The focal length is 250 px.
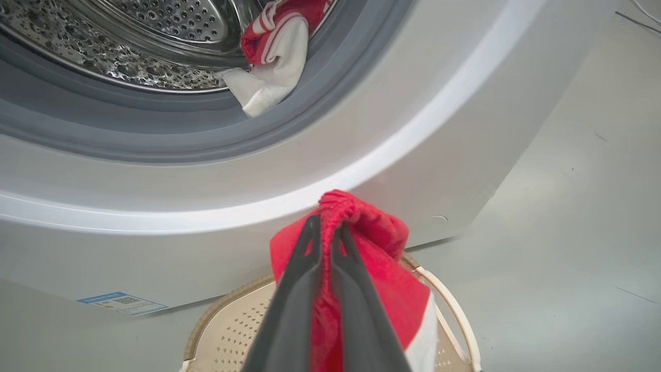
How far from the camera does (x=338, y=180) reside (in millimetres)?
247

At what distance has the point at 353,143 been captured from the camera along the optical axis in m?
0.228

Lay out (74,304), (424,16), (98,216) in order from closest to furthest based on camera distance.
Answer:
(424,16)
(98,216)
(74,304)

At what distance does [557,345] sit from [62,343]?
0.791 metres

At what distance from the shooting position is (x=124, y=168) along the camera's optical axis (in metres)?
0.203

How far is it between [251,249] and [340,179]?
136 mm

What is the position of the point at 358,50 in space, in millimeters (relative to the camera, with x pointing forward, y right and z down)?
(169, 19, -101)

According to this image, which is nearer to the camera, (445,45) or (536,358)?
(445,45)

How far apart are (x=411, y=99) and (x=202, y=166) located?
186 millimetres

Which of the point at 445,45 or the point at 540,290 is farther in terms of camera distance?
the point at 540,290

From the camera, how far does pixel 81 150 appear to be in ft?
0.593

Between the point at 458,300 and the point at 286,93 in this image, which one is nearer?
the point at 286,93

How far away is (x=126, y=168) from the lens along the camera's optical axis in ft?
0.668

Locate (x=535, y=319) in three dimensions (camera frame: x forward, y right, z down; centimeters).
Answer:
(42.6, 35.6, 20.7)

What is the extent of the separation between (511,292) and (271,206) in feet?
1.516

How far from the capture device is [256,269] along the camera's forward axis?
33.8cm

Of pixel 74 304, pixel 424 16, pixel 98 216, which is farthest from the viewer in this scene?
pixel 74 304

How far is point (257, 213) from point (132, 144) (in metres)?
0.118

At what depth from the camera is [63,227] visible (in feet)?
0.678

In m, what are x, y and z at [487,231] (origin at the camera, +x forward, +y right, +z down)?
(0.517, 0.323, 0.064)

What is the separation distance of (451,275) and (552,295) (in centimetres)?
19.2

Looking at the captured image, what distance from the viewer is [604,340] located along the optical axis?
0.408 metres

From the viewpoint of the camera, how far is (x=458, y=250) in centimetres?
48.9
